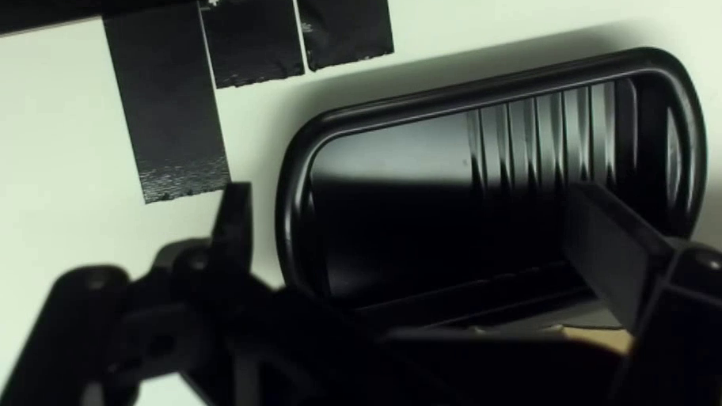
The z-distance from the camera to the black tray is 355 millimetres.
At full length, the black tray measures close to 252 millimetres.
